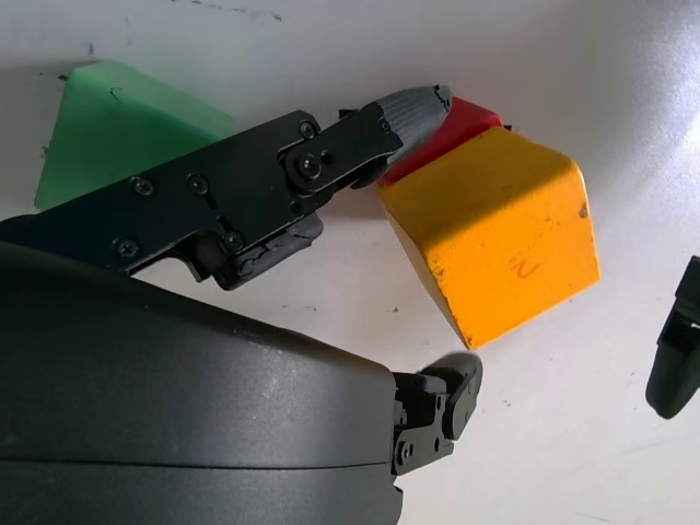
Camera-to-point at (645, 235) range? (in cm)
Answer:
26.1 centimetres
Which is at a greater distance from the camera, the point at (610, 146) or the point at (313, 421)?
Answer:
the point at (610, 146)
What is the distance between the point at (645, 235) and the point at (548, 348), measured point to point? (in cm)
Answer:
9.4 centimetres
